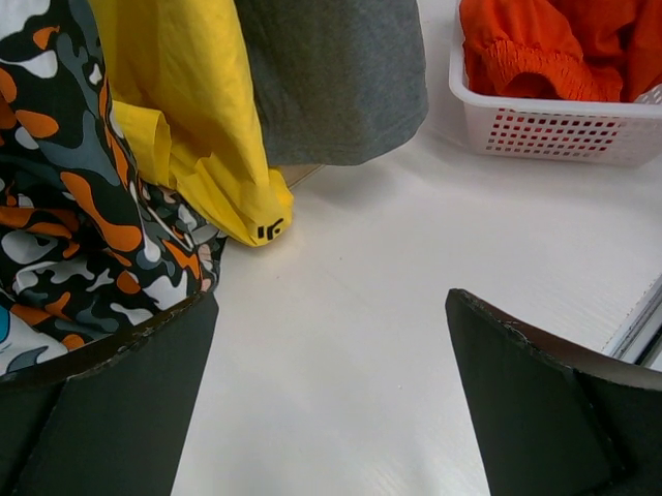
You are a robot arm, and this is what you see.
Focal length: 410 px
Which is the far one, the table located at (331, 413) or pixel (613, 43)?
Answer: pixel (613, 43)
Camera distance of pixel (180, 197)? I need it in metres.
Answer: about 0.401 m
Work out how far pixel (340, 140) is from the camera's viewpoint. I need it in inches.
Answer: about 14.4 in
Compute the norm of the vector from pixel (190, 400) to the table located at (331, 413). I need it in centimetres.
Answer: about 23.7 cm
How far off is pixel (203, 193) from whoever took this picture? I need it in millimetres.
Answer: about 397 mm
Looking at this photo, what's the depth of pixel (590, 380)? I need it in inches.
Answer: about 2.6 in
